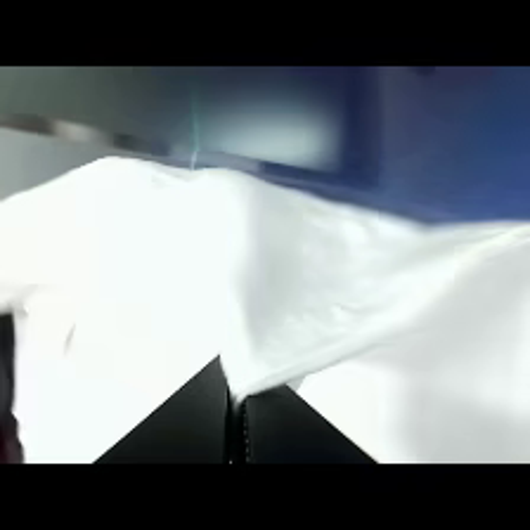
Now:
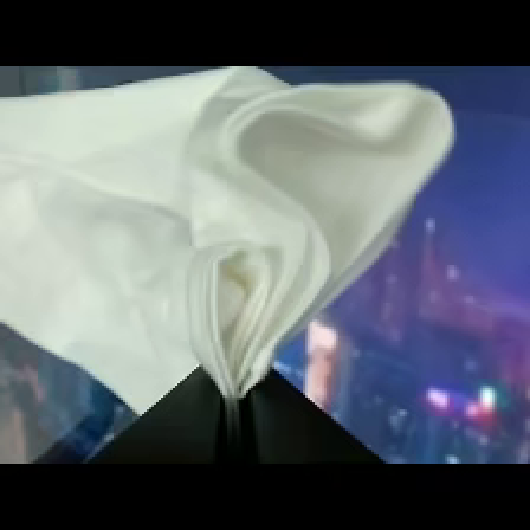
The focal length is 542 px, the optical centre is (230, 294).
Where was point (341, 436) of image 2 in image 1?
on the gripper
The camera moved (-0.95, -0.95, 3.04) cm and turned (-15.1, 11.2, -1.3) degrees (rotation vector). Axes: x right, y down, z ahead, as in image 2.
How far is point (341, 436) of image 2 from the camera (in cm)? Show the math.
Same point in image 1: it moves with the camera, so can't triangulate
Depth ≈ 14.8 cm
